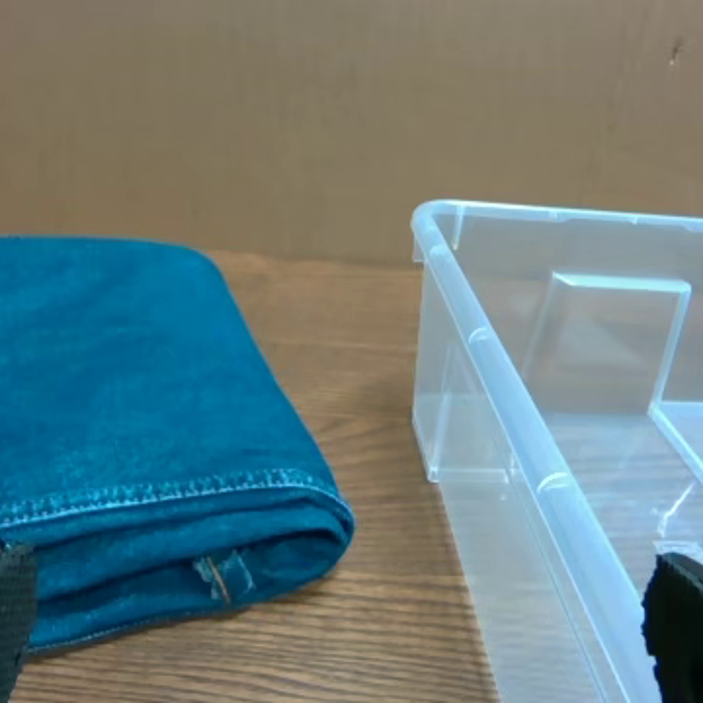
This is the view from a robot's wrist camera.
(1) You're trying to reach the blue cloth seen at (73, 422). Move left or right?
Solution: Left
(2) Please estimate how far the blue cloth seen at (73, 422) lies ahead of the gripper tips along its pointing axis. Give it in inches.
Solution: Roughly 7.0 in
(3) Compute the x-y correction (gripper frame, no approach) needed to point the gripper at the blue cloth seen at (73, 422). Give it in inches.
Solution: 4.8 in left / 3.3 in down
